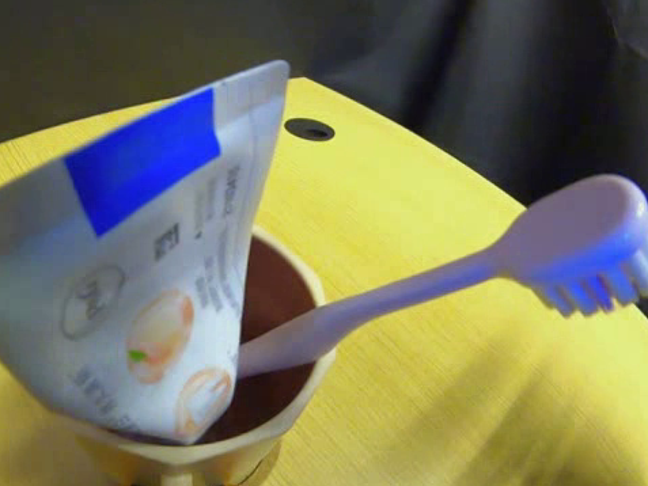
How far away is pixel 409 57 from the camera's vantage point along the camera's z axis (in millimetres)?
685

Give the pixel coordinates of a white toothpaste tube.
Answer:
[131, 262]

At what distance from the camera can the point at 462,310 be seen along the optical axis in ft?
1.017

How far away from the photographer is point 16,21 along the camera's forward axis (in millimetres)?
239

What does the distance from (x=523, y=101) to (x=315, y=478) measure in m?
0.721

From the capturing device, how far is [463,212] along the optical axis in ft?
1.373

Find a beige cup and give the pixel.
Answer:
[296,405]

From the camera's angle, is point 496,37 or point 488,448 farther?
point 496,37

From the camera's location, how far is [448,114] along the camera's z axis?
28.83 inches

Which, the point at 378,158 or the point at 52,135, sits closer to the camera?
the point at 52,135

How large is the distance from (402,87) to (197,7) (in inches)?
17.41

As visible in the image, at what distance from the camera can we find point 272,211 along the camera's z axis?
1.081ft

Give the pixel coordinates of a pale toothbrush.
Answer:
(510,262)

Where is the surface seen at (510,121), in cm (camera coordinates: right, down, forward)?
(34.0, -24.1, 68.7)

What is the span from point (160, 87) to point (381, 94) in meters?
0.416

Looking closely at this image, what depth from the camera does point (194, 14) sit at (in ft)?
1.225

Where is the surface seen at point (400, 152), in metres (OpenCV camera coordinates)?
(0.090, -0.114, 0.478)

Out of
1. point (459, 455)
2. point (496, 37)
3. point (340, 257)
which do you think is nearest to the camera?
point (459, 455)

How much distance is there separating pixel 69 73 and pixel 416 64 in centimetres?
57.2

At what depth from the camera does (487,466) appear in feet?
0.701
